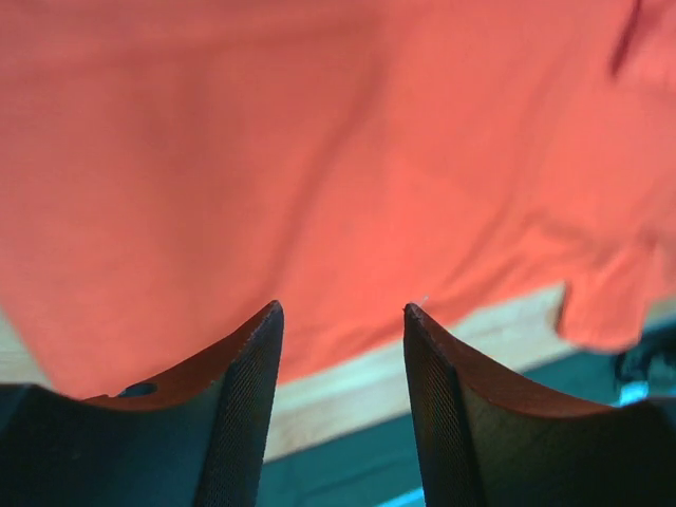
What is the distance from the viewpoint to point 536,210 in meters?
0.303

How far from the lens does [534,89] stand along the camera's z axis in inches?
10.01

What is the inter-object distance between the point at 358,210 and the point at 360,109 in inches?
2.34

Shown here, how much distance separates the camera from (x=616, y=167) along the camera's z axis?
310mm

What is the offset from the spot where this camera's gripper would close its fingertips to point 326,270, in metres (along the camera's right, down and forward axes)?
(-0.011, -0.011, 0.115)

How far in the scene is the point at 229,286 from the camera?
9.69 inches

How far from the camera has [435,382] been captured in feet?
0.317

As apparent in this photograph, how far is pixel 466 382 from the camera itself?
3.13 inches

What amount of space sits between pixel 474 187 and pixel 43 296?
260 mm

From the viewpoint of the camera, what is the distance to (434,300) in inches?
12.21

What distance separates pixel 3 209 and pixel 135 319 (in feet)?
0.274

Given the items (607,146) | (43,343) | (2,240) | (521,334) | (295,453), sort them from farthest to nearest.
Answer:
(521,334)
(295,453)
(607,146)
(43,343)
(2,240)

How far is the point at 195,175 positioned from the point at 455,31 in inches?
6.25

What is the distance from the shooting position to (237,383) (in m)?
0.085

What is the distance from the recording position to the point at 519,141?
26.8 centimetres

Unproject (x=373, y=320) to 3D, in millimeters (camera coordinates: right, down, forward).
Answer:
(20, 46, 298)

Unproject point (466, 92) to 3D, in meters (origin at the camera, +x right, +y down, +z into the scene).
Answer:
(0.071, -0.096, 0.240)

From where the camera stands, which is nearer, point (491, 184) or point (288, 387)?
point (491, 184)

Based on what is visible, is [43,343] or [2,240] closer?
[2,240]

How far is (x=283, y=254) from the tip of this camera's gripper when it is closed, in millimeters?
108

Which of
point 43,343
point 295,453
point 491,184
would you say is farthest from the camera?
point 295,453

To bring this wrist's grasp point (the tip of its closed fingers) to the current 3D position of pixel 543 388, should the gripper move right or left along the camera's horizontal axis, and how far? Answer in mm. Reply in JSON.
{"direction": "right", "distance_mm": 39}

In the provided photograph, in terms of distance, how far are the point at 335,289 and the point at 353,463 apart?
18.8 cm

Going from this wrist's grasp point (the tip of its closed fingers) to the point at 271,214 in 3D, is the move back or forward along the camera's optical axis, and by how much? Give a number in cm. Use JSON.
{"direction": "forward", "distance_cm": 8.5}

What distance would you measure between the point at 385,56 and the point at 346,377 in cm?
22.4

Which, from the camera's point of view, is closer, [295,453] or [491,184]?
[491,184]

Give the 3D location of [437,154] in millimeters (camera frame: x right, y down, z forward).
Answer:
(57, -62, 253)
